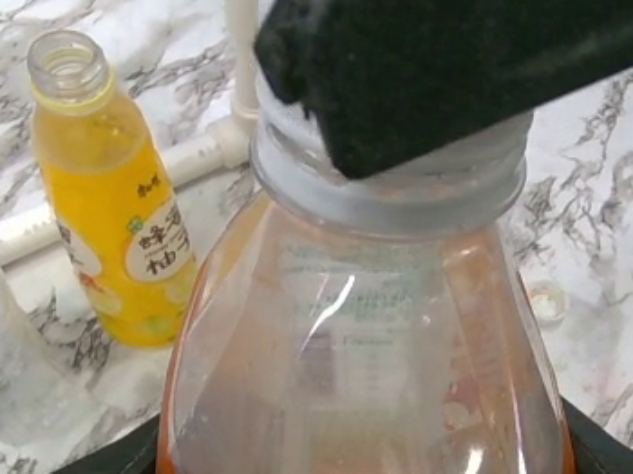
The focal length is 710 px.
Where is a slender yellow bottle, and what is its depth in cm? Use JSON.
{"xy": [103, 174], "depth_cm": 29.8}
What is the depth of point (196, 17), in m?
0.560
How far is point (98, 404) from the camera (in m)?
0.425
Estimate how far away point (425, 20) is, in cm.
4.5
